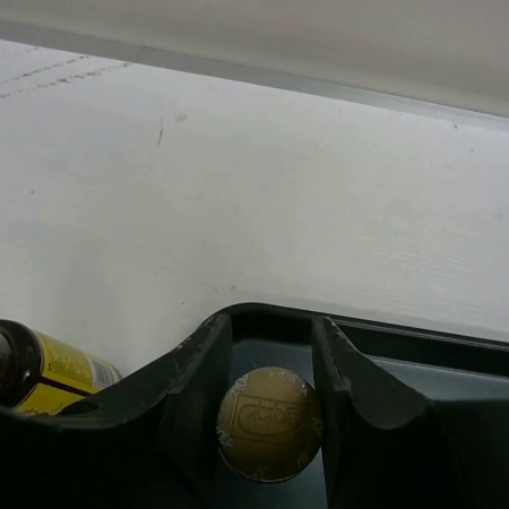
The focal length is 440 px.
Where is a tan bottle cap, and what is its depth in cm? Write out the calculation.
Pixel: (268, 415)
Endpoints: (270, 368), (270, 482)
Span in the image = 482 - 368 = 114 px
True span ≈ 2.7 cm
Depth = focal length · true span / span in the image = 440 · 2.7 / 114 = 10.4 cm
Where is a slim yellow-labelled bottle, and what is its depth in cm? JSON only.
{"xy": [2, 362], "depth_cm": 14.8}
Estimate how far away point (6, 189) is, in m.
0.308
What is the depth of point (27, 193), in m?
0.307
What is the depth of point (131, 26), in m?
0.372
